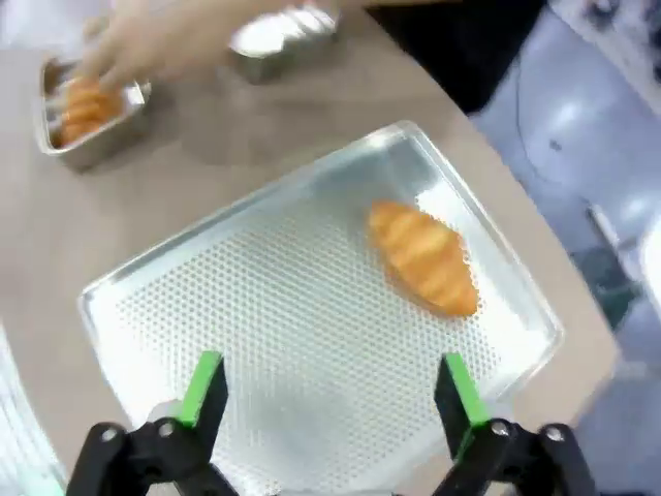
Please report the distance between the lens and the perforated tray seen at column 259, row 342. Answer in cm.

approx. 33.0 centimeters

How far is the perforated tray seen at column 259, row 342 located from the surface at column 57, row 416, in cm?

approx. 22.9 centimeters

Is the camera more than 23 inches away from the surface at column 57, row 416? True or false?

false

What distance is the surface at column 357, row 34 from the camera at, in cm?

approx. 48.0 centimeters

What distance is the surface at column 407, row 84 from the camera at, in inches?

approx. 18.1 inches

